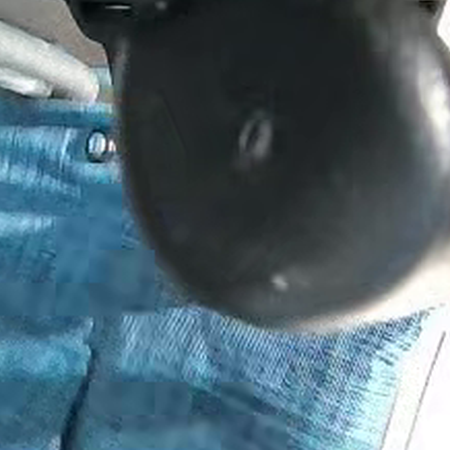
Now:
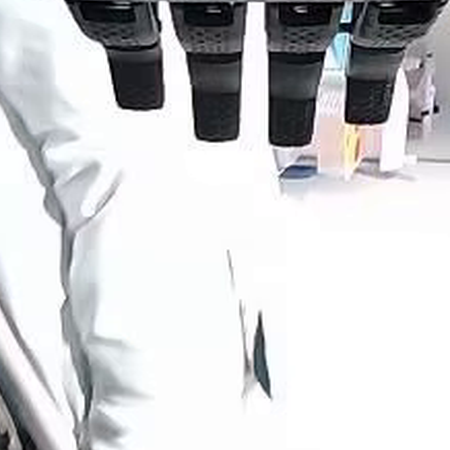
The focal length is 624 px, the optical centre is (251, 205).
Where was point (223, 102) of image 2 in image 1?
moved
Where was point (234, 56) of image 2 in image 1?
moved
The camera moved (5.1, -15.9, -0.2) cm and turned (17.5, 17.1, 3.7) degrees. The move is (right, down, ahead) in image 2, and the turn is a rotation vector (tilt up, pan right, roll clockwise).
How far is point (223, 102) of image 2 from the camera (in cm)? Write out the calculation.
Same point in image 1: it moved, so can't triangulate
Depth ≈ 16.6 cm
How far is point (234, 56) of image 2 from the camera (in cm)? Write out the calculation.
Same point in image 1: it moved, so can't triangulate
Depth ≈ 14.4 cm
